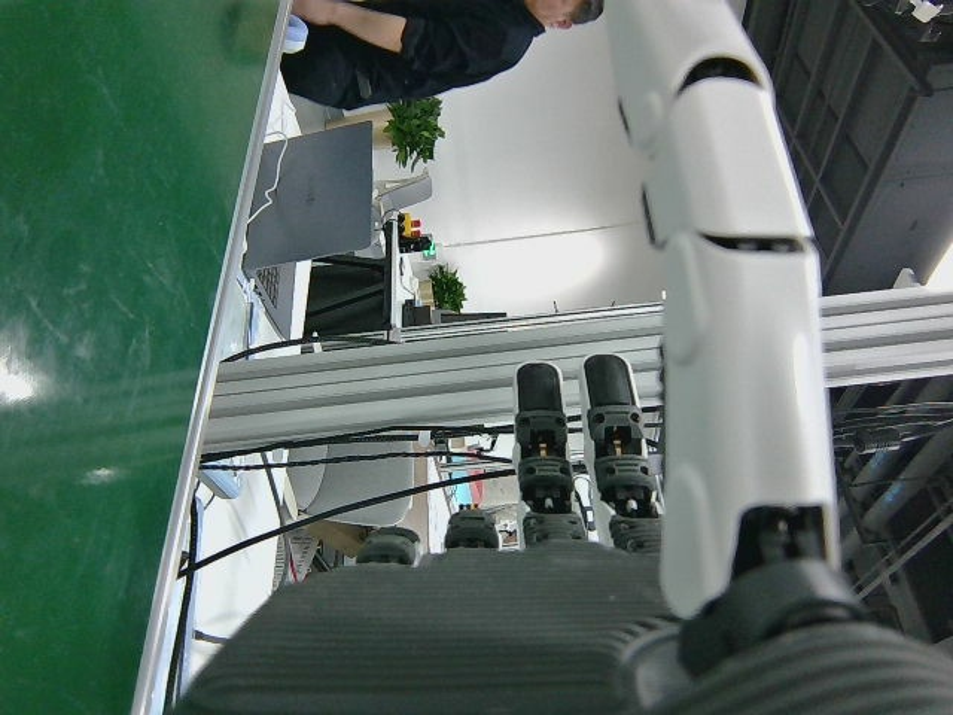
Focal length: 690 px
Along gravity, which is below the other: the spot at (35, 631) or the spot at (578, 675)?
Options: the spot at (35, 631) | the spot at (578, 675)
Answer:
the spot at (35, 631)
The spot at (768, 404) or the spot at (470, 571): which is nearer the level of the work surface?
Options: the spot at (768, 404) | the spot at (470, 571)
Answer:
the spot at (470, 571)
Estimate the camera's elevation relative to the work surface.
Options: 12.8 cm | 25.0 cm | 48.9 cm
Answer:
12.8 cm
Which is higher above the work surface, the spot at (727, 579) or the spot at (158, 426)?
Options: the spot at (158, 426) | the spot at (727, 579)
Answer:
the spot at (727, 579)
